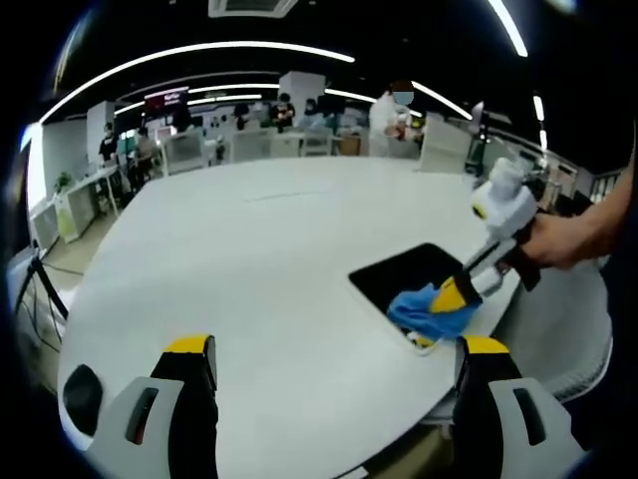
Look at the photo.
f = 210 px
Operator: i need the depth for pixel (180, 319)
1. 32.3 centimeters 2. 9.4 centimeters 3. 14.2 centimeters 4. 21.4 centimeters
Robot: 4. 21.4 centimeters
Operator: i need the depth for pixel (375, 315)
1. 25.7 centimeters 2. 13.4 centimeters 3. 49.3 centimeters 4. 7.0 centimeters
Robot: 1. 25.7 centimeters
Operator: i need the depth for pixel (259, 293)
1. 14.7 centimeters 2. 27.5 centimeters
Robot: 2. 27.5 centimeters
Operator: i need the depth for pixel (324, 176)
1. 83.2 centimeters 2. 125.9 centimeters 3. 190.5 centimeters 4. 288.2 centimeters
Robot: 1. 83.2 centimeters
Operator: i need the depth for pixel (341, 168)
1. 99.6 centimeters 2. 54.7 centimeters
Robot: 1. 99.6 centimeters
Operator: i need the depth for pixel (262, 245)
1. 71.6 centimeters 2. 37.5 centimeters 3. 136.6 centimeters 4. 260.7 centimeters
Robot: 2. 37.5 centimeters
